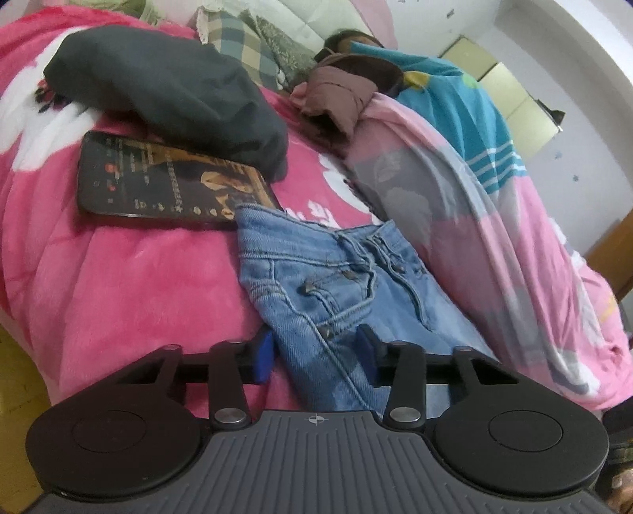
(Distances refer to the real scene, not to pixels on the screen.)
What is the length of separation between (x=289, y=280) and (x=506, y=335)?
47.9 cm

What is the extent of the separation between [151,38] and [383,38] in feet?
4.37

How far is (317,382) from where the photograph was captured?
5.17 inches

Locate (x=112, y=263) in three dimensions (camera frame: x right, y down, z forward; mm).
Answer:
(-97, 2, 116)

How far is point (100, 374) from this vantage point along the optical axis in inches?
3.59

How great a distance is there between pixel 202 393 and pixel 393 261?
268mm

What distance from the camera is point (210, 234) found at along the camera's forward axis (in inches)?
6.87

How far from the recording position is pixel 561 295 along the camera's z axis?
0.40 m

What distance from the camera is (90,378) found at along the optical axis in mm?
88

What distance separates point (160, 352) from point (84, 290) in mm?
54

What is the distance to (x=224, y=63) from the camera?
274mm

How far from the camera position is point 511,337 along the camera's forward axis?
449 millimetres

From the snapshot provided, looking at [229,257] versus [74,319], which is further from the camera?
[229,257]

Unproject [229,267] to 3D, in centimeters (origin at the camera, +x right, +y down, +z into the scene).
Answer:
(-5.1, 0.5, 16.7)

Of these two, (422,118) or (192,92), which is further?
(422,118)

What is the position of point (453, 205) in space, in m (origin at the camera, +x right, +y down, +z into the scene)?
(0.221, -0.089, 0.439)

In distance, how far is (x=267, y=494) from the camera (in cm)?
4.0

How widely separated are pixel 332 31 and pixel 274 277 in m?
1.10

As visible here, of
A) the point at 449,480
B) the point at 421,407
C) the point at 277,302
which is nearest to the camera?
the point at 449,480

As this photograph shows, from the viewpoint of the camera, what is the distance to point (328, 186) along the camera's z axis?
419 mm

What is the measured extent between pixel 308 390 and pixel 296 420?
71 mm

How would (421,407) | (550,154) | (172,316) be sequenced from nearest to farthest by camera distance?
(421,407), (172,316), (550,154)

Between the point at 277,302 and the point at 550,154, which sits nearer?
the point at 277,302
